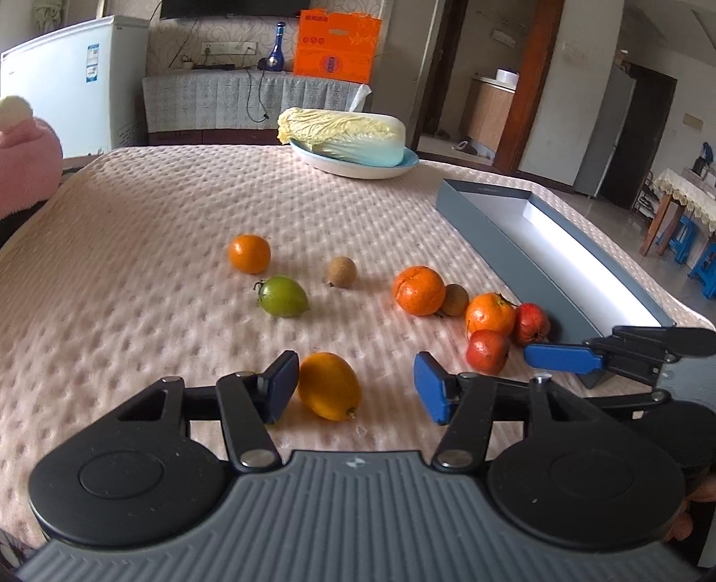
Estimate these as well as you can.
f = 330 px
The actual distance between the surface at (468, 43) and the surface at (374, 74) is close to 6.1 ft.
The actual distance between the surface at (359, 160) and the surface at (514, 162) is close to 8.4 ft.
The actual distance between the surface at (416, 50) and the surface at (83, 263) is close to 7.4 ft.
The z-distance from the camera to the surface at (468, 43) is 9.0 ft.
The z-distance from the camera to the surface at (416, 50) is 5.9 ft.
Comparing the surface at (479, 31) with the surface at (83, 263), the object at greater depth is the surface at (479, 31).
